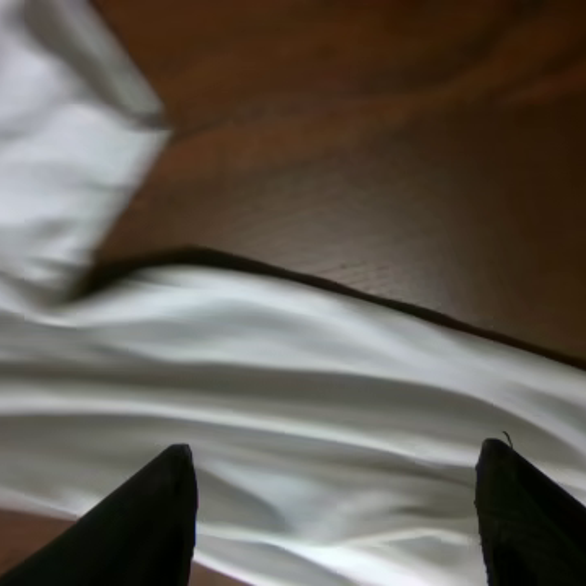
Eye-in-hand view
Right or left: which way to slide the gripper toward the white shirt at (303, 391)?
left
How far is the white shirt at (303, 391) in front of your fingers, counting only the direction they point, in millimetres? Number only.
129
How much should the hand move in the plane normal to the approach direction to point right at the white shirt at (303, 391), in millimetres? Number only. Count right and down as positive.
[-14, 71]
